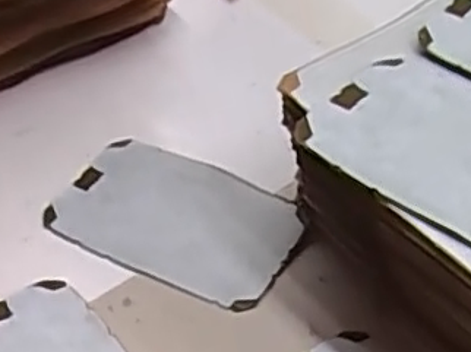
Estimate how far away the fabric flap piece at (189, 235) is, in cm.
40.5
